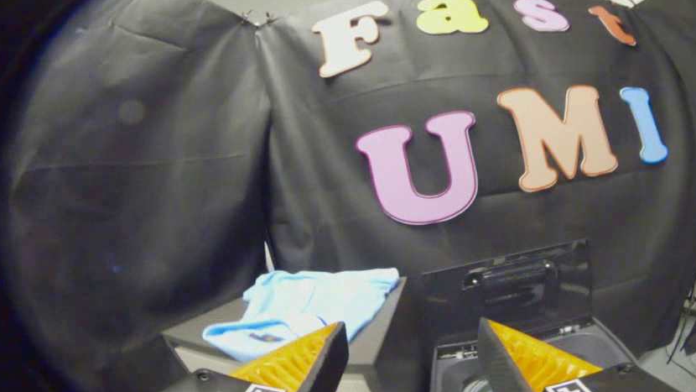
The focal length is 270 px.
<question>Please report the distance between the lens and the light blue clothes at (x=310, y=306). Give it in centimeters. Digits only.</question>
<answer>38.1</answer>
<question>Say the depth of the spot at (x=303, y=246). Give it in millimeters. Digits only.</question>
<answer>788</answer>
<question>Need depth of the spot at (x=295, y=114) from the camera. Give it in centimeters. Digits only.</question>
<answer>80.5</answer>
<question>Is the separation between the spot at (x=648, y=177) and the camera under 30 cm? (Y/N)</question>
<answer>N</answer>
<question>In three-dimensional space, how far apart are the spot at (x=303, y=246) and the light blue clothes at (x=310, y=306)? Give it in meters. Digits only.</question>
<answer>0.414</answer>
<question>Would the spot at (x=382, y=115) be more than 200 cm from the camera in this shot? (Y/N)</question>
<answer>N</answer>
